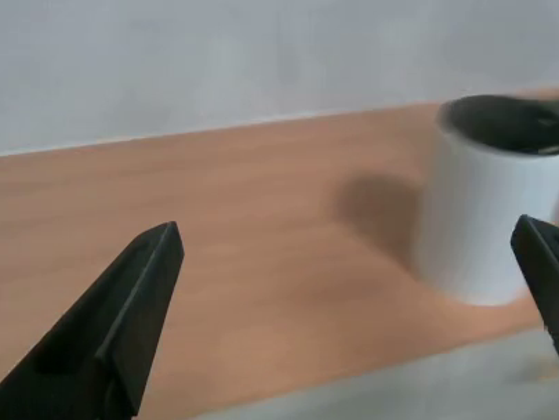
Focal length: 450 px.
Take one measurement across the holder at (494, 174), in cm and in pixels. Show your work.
Actual span: about 23.4 cm
Endpoints: (445, 290), (527, 100)
Span in the image = sqrt((527 - 445)^2 + (290 - 100)^2) = 207 px
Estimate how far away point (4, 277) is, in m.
0.55
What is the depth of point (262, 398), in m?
0.43
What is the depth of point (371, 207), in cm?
67.2
